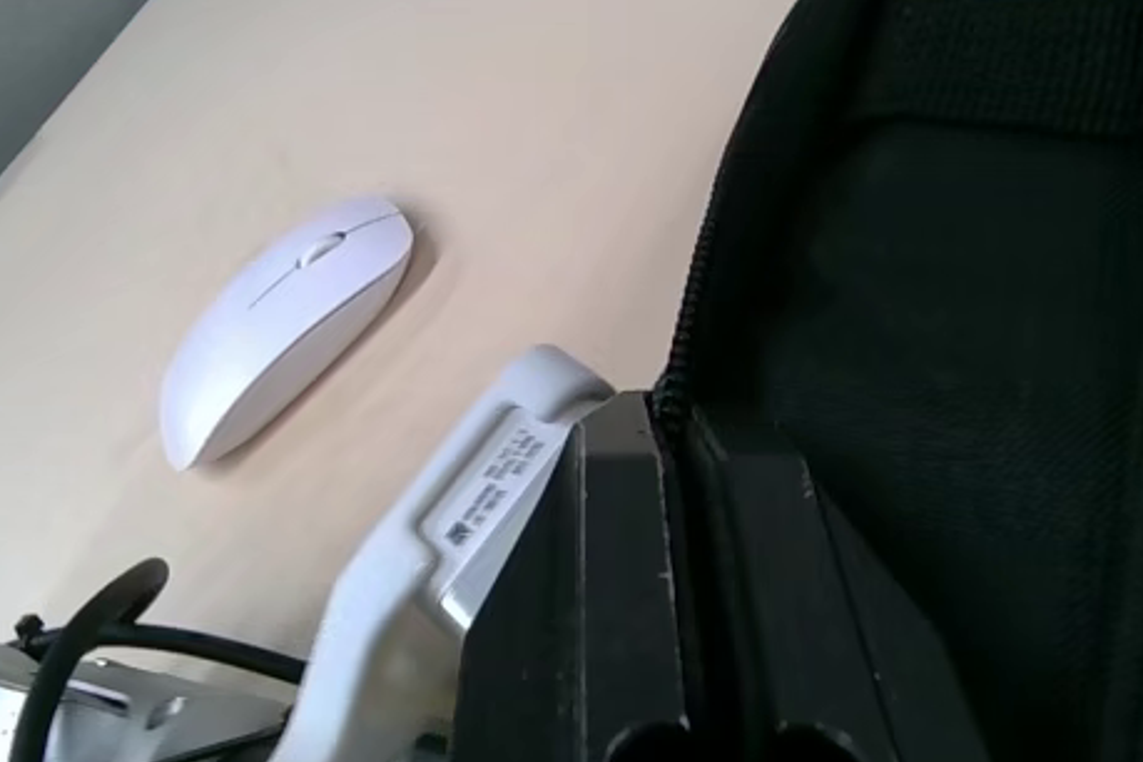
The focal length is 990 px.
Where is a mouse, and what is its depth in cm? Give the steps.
Position in the image: (312, 292)
Endpoints: (163, 440), (395, 208)
Size in pixels = √((395 − 163)² + (440 − 208)²) = 328 px
True size ≈ 10.4 cm
Depth = focal length × true size ÷ size in pixels = 990 × 10.4 ÷ 328 = 31.4 cm
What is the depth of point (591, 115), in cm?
29.5
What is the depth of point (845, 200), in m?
0.12
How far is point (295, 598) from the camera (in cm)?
24.9
